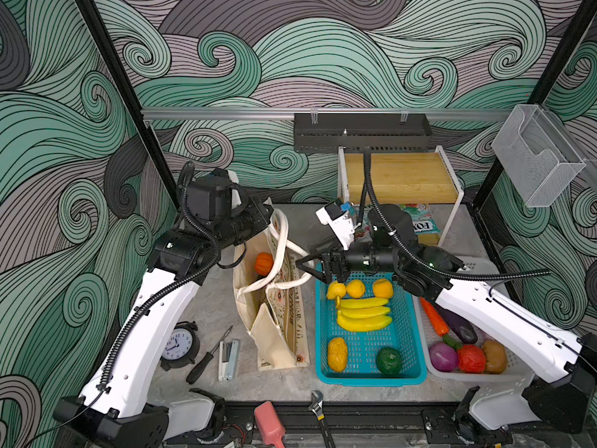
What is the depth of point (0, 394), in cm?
56.2
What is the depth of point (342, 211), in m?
0.57
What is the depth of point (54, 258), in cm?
68.2
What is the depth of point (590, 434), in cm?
74.5
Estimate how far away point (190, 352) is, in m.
0.84
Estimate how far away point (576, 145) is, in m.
0.80
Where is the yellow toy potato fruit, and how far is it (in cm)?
(337, 350), 82.3 cm
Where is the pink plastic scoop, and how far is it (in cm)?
(270, 426), 73.2 cm
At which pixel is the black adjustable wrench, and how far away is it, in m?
(317, 405), 0.775 m
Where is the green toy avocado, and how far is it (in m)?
(388, 360), 0.805 m
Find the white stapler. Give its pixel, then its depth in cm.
(228, 351), 84.5 cm
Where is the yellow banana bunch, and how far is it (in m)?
(364, 314), 0.899 m
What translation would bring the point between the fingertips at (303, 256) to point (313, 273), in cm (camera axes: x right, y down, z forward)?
2.2, 2.9, -5.0
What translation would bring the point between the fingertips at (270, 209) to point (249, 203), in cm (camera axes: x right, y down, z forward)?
-2.5, -0.4, -10.5
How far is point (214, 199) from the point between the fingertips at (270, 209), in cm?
21.5
